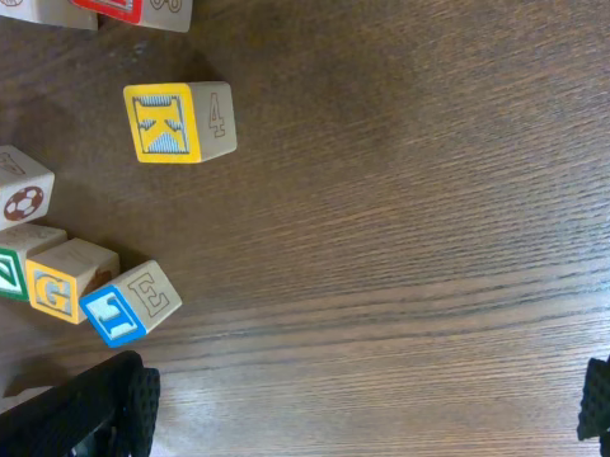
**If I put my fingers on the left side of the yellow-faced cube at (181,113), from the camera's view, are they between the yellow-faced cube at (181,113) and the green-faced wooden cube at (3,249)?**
Yes

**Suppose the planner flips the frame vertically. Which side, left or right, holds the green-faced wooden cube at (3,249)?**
Left

